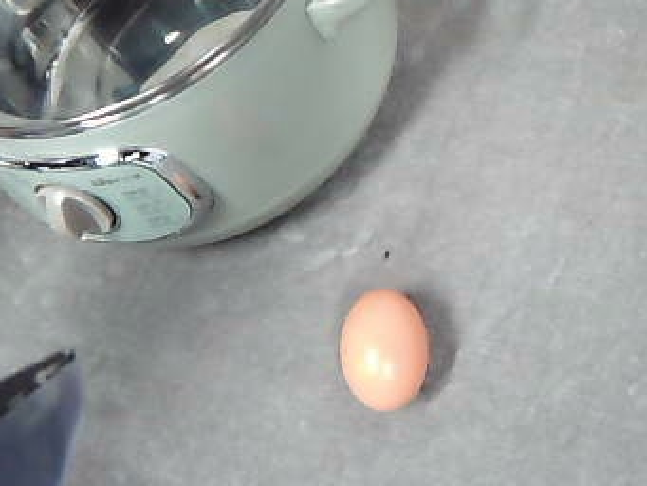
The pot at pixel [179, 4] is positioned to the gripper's left.
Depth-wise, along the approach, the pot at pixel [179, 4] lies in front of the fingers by 0.425 metres.
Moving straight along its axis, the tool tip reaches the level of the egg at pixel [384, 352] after 0.228 metres.
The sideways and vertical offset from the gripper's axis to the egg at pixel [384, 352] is 0.004 metres left and 0.131 metres down.
